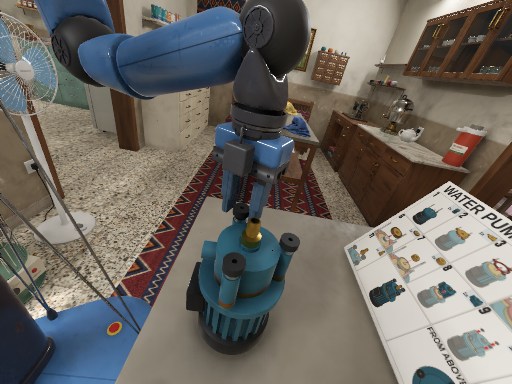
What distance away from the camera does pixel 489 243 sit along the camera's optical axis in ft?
1.215

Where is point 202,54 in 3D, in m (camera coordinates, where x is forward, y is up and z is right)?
(0.222, 0.146, -0.057)

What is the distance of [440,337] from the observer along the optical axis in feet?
1.140

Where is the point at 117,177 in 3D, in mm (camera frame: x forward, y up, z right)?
(2101, 146, -1392)

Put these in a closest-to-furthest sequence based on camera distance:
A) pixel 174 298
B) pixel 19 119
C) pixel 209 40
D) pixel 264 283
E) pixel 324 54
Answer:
pixel 209 40 → pixel 264 283 → pixel 174 298 → pixel 19 119 → pixel 324 54

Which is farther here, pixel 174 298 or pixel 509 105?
pixel 509 105

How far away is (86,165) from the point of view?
2.180 meters

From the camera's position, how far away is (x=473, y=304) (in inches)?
13.41

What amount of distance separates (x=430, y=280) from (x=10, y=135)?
2.089 meters

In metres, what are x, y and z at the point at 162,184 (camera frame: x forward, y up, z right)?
(2.144, 0.077, -0.959)

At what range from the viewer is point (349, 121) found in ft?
9.995

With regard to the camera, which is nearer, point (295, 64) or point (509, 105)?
point (295, 64)

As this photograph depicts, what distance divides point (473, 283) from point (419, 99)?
9.606 ft

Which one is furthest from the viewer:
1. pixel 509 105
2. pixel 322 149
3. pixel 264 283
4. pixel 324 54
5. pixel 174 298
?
pixel 322 149

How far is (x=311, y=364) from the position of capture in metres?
0.357

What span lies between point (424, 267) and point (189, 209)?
173.2 centimetres

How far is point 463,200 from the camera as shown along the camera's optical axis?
0.444m

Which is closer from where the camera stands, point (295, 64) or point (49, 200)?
point (295, 64)

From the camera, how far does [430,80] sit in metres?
2.371

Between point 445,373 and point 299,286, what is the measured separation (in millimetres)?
257

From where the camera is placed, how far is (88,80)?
33.7cm

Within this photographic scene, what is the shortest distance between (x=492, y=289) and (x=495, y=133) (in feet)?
6.735

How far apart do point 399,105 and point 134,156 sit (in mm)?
3164
